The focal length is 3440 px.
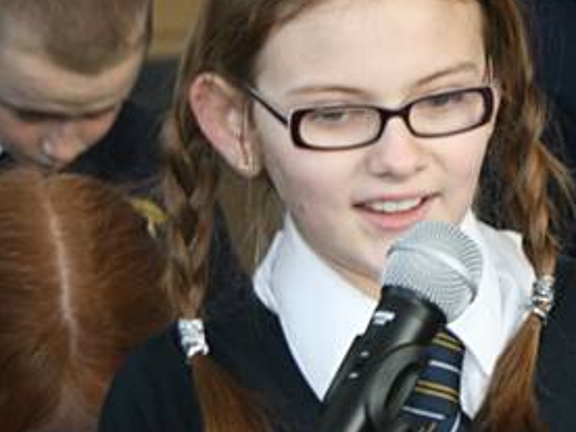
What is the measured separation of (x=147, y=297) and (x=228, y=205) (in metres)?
0.21

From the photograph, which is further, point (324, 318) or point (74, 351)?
point (74, 351)

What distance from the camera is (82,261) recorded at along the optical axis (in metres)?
3.72

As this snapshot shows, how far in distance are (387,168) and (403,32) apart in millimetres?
138

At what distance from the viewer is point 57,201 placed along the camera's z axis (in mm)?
3820

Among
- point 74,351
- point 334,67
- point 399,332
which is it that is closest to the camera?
point 399,332

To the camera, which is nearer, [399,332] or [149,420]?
[399,332]

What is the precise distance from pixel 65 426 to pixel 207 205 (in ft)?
1.89

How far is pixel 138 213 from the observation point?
392 centimetres

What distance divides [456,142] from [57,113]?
2145mm

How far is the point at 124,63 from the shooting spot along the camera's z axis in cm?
493

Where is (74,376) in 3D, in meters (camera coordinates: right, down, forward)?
(-0.22, 0.17, 3.60)

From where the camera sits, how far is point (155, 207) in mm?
4282

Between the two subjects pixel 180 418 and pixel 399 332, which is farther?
pixel 180 418

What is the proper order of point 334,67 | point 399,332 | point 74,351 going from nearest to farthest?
point 399,332, point 334,67, point 74,351

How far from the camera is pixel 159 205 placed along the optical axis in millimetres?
4369

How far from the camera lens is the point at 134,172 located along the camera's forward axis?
490 centimetres

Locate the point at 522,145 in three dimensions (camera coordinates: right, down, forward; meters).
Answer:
(0.21, -0.06, 3.11)

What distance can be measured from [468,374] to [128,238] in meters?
0.98

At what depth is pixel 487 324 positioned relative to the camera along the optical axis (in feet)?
9.41

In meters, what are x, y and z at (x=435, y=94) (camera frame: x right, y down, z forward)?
(0.12, -0.10, 2.80)

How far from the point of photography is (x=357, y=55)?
2.81 m

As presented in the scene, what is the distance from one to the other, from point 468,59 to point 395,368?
79cm
